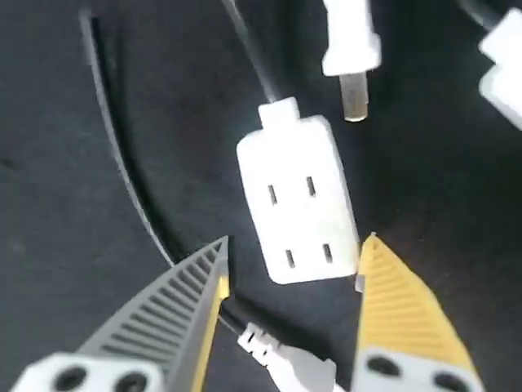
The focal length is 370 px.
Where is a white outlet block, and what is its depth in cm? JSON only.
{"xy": [297, 208], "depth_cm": 11.2}
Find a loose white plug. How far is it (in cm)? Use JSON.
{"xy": [351, 49], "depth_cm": 9.5}
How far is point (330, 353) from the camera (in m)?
0.15
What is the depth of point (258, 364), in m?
0.16
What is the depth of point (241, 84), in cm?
12.7
